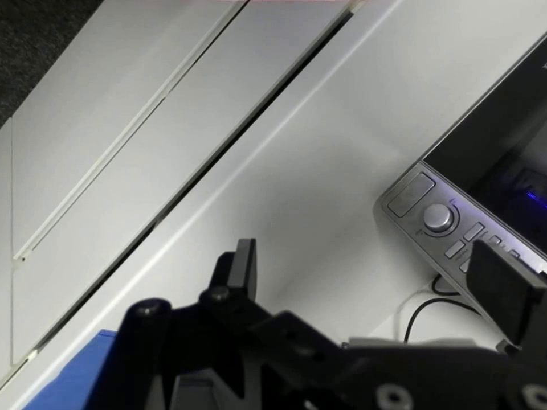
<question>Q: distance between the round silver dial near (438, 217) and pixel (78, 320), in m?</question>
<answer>Roughly 0.414 m in a straight line.</answer>
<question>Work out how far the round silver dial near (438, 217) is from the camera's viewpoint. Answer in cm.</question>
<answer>It's roughly 45.6 cm from the lens.</answer>
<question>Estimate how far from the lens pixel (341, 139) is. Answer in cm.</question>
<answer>Roughly 44.0 cm.</answer>
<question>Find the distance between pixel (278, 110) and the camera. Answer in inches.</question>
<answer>16.2 in.</answer>
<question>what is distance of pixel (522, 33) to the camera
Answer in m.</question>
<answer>I'd estimate 0.469 m.</answer>
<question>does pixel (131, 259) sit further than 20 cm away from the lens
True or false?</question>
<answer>True</answer>
